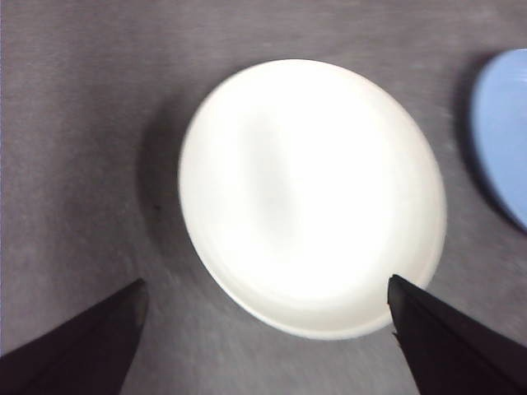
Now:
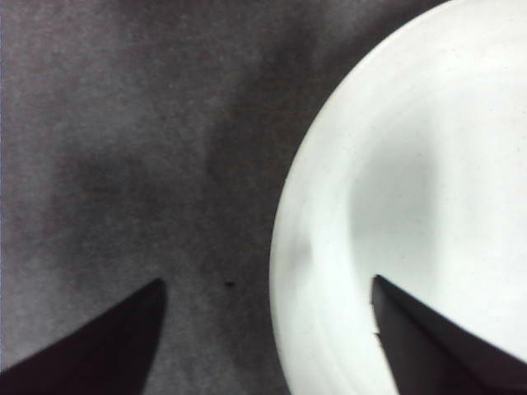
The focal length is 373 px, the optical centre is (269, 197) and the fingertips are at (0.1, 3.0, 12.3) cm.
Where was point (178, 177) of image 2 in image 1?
[126, 148]
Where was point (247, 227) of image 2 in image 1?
[167, 176]
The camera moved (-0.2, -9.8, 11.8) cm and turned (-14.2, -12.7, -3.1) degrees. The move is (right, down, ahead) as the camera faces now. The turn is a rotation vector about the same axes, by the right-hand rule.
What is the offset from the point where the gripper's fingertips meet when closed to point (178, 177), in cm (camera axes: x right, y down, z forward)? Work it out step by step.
In image 1: (126, 148)
Lens distortion: small
With the camera's turn undone = (126, 148) rotated by (14.2, 12.7, 3.1) degrees = (214, 49)
Parallax in y = 49 - 177 = -128 px
Pixels from centre = 49 - 197 = -148 px
Depth = (focal length × move down - pixels from centre × move ahead) / parallax = (373 × (-9.8) - (-148) × 11.8) / (-128) = (-3655.4 - (-1746.4)) / (-128) = -1909 / (-128) = 14.9 cm
Right of the camera = (x - centre x) × depth / focal length = (178 - 269) × 14.9 / 373 = -3.6 cm
Down from the camera = (y - centre y) × depth / focal length = (177 - 197) × 14.9 / 373 = -0.8 cm
From the fingertips = (right, down, depth) - fingertips = (-3.6, -0.8, 14.9) - (0.1, 3.0, 12.3) = (-3.7, -3.8, 2.6) cm
Between the fingers? no
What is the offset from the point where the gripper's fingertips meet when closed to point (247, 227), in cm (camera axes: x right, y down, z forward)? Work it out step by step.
In image 1: (167, 176)
Lens distortion: small
With the camera's turn undone = (167, 176) rotated by (14.2, 12.7, 3.1) degrees = (254, 79)
Parallax in y = 79 - 227 = -148 px
Pixels from centre = 79 - 197 = -118 px
Depth = (focal length × move down - pixels from centre × move ahead) / parallax = (373 × (-9.8) - (-118) × 11.8) / (-148) = (-3655.4 - (-1392.4)) / (-148) = -2263 / (-148) = 15.3 cm
Right of the camera = (x - centre x) × depth / focal length = (247 - 269) × 15.3 / 373 = -0.9 cm
Down from the camera = (y - centre y) × depth / focal length = (227 - 197) × 15.3 / 373 = 1.2 cm
From the fingertips = (right, down, depth) - fingertips = (-0.9, 1.2, 15.3) - (0.1, 3.0, 12.3) = (-1.0, -1.8, 3.0) cm
Between the fingers? no
